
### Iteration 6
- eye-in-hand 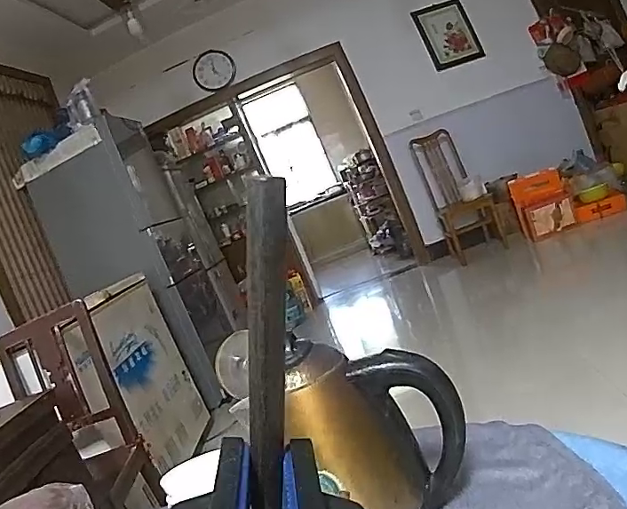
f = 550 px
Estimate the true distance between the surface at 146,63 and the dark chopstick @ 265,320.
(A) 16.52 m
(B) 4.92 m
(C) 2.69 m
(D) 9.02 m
(B)

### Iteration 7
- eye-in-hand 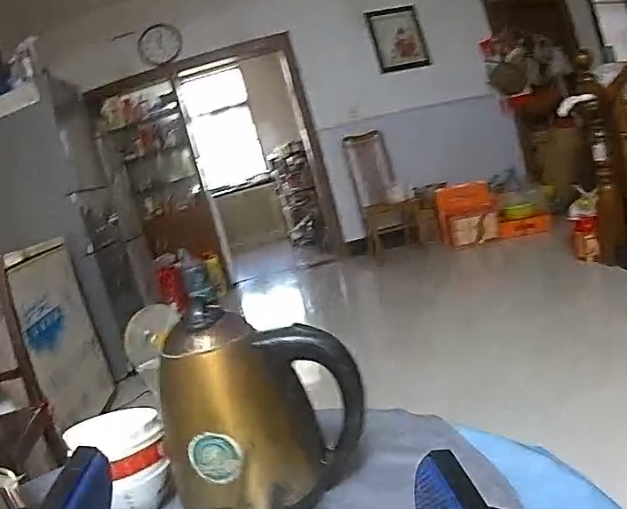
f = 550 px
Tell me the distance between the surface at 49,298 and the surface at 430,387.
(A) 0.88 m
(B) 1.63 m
(B)
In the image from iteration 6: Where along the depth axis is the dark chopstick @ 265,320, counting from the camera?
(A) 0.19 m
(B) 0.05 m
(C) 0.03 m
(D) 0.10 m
(D)
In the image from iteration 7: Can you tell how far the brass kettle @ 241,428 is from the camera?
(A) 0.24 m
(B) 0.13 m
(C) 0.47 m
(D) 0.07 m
(C)

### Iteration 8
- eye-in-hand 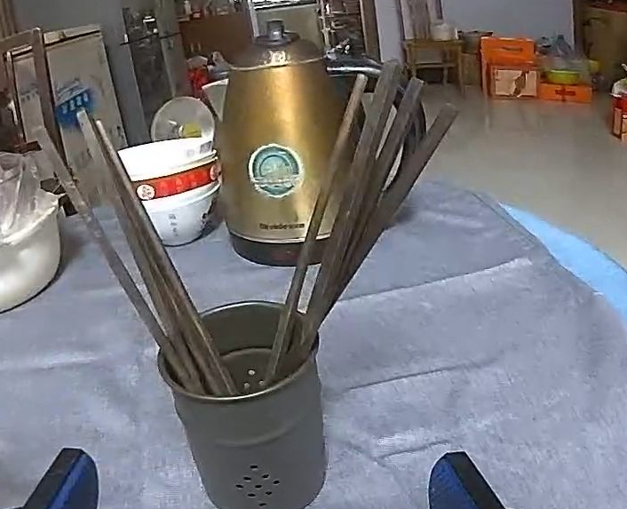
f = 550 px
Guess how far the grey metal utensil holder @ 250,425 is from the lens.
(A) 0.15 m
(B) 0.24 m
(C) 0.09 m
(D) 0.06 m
(B)
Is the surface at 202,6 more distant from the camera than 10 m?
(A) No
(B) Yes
(A)
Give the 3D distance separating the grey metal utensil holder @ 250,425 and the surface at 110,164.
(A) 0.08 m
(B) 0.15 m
(B)
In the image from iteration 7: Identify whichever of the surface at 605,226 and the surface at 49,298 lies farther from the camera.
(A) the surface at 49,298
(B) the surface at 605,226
(B)
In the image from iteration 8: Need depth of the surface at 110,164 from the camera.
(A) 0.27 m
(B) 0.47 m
(A)
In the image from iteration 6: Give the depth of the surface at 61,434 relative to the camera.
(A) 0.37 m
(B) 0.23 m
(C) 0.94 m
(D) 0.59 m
(C)
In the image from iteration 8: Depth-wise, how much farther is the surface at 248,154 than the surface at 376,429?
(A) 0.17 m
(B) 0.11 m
(A)
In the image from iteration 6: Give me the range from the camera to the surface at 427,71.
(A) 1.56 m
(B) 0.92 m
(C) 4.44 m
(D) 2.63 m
(C)
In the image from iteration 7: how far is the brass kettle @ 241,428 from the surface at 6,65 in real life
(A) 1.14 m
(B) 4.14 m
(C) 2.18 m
(B)
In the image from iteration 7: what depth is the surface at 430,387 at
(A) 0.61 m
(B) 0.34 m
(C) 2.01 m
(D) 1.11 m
(C)
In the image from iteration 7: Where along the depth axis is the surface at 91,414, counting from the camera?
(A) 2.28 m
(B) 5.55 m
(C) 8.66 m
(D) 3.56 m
(A)
